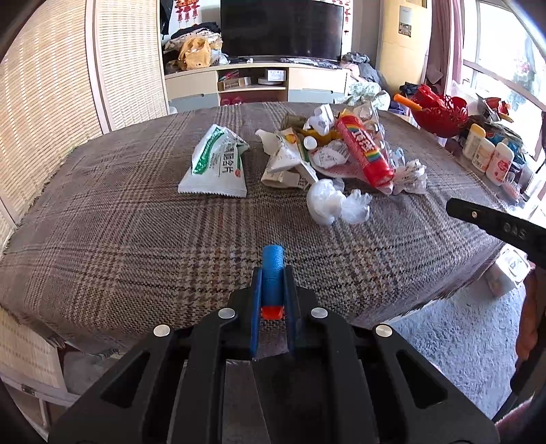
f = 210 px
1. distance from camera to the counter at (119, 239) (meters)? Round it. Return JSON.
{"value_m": 0.17}
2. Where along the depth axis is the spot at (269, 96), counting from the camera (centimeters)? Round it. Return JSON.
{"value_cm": 143}
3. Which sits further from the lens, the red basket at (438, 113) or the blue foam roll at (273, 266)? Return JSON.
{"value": "red basket"}
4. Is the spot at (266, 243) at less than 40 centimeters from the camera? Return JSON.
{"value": true}
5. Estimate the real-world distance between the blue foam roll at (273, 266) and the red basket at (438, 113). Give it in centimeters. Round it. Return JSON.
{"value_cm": 62}
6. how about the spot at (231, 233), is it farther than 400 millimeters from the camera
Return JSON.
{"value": false}
